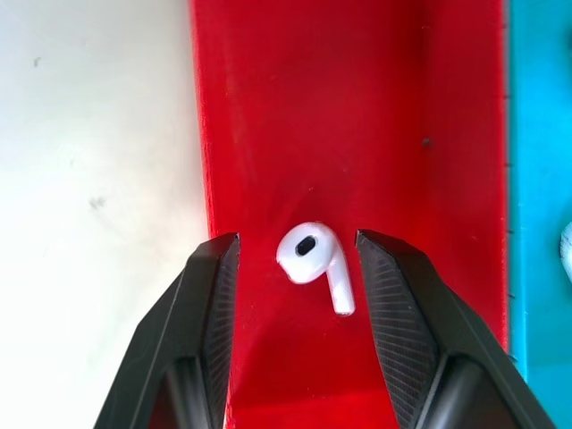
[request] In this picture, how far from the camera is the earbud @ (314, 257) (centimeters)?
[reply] 10.9 cm
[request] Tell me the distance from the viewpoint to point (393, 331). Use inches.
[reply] 2.9 in
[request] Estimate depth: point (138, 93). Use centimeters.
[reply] 11.6 cm
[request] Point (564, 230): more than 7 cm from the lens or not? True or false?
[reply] true
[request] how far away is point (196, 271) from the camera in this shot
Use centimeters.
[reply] 7.3 cm
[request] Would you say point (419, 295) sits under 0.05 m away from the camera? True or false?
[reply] false
